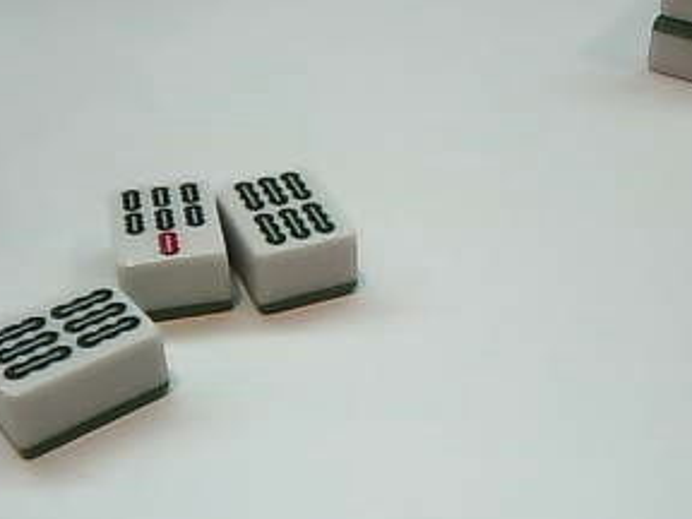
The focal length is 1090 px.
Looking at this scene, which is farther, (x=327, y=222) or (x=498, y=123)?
(x=498, y=123)

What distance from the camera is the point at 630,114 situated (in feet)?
1.422

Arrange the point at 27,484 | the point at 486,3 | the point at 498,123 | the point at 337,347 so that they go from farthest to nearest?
the point at 486,3
the point at 498,123
the point at 337,347
the point at 27,484

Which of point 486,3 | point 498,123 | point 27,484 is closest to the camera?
point 27,484

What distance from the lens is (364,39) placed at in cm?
49.6

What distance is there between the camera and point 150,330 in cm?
29.5

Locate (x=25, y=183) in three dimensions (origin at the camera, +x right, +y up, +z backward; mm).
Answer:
(-117, 27, -403)

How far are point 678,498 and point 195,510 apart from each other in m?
0.121

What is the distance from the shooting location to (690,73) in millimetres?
450

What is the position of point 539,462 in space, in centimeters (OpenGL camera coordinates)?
(5.0, -5.3, -28.0)

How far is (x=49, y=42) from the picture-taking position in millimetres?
503

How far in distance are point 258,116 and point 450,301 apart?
141 mm

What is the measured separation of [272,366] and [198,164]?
0.398 feet

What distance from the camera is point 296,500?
273 millimetres

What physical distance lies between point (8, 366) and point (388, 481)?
10.3 centimetres

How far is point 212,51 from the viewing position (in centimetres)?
49.0

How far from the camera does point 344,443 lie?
0.288m

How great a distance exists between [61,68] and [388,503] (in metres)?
0.288

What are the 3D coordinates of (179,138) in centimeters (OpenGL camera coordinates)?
(-6.5, 4.7, -42.7)

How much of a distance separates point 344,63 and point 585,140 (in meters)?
0.117

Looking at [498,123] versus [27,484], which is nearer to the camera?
[27,484]

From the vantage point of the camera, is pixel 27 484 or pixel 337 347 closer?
pixel 27 484

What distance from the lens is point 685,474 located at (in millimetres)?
275
